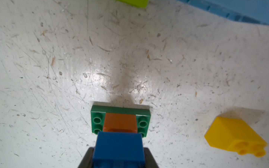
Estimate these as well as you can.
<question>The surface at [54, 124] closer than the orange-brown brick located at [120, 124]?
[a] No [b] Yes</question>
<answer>a</answer>
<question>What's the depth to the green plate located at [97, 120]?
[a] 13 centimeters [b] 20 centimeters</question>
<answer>a</answer>
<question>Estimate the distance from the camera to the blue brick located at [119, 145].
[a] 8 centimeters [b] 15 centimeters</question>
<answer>a</answer>
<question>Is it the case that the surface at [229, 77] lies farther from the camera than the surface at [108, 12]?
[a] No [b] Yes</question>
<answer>b</answer>
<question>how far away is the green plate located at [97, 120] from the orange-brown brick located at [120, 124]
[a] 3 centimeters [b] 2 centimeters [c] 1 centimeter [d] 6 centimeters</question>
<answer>a</answer>
